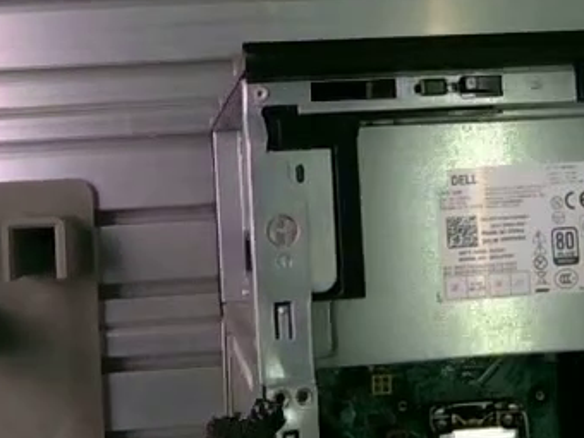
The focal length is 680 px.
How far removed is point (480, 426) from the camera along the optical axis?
378 millimetres

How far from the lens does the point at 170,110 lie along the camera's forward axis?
14.33 inches

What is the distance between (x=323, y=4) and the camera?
379 millimetres

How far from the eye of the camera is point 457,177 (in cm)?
22.7

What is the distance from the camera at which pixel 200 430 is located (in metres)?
0.371

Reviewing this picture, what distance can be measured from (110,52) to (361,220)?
0.209m

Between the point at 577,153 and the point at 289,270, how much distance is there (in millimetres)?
104

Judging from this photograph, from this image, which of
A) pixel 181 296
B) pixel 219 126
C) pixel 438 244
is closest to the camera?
pixel 438 244

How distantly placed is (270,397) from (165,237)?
17.8cm

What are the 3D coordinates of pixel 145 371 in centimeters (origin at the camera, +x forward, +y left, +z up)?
(36.5, 7.9, -8.3)

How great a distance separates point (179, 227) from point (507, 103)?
19.8 cm

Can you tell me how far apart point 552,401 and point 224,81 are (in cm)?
24.6

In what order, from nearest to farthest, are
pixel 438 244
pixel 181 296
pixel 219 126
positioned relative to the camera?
pixel 438 244, pixel 219 126, pixel 181 296

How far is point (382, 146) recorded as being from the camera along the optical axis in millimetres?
222

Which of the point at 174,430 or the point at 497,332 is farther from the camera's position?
the point at 174,430

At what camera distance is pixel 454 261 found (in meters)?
0.228

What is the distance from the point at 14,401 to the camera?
347 millimetres

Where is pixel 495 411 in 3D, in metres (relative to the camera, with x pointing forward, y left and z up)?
(0.380, -0.105, -0.101)

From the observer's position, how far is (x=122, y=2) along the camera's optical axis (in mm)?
358

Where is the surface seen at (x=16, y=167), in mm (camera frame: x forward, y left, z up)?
(350, 148, 27)

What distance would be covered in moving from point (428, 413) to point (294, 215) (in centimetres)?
21.1

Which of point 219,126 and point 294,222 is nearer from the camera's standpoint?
point 294,222

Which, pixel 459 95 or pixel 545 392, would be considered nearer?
pixel 459 95
